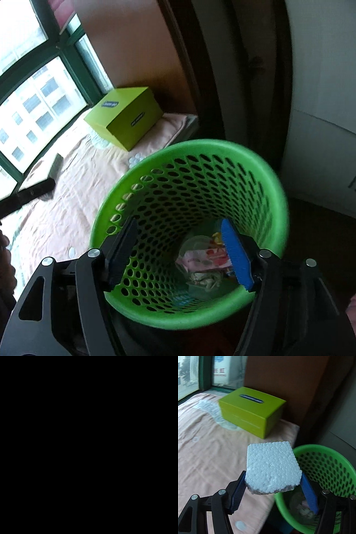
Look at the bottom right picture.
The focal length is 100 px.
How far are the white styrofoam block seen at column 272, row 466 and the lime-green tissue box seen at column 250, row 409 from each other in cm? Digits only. 21.8
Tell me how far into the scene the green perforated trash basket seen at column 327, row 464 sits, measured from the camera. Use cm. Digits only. 30.9
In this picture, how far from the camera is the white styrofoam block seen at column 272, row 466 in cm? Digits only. 10.7
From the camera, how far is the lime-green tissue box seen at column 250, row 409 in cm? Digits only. 27.6
